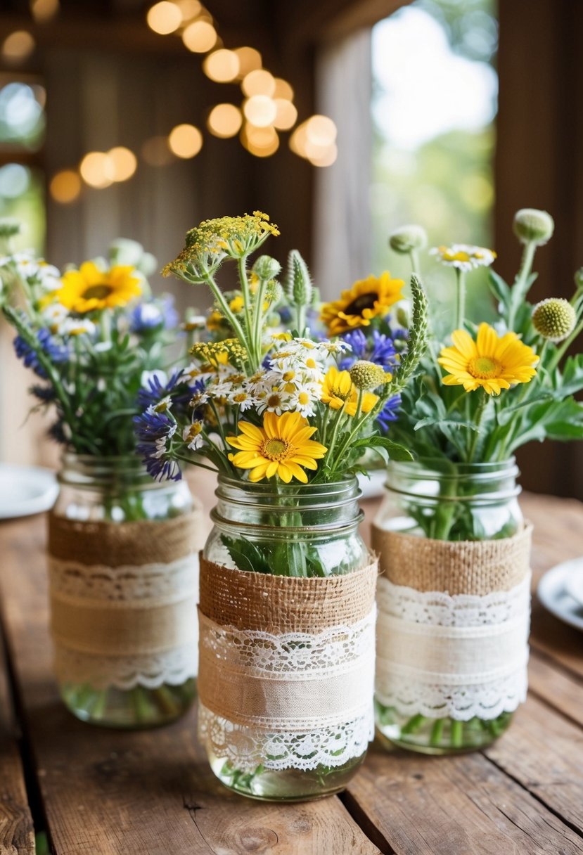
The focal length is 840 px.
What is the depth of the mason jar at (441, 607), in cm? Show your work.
Endpoints: (452, 465), (458, 752)
Actual size: about 21.8 cm
Apparent size = sqrt((458 - 452)^2 + (752 - 465)^2) = 287 px
Depth = focal length * actual size / apparent size = 840 * 21.8 / 287 = 63.8 cm
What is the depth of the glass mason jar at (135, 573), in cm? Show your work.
Endpoints: (130, 457), (119, 728)
Actual size: about 23.1 cm
Apparent size = sqrt((130 - 119)^2 + (728 - 457)^2) = 271 px
Depth = focal length * actual size / apparent size = 840 * 23.1 / 271 = 71.6 cm
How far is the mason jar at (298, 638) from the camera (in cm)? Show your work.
Endpoints: (288, 487), (284, 800)
Actual size: about 21.1 cm
Apparent size = sqrt((288 - 284)^2 + (800 - 487)^2) = 313 px
Depth = focal length * actual size / apparent size = 840 * 21.1 / 313 = 56.6 cm
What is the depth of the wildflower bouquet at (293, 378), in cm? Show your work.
Endpoints: (268, 216), (268, 574)
Actual size: about 23.4 cm
Apparent size = 574 - 216 = 358 px
Depth = focal length * actual size / apparent size = 840 * 23.4 / 358 = 54.9 cm
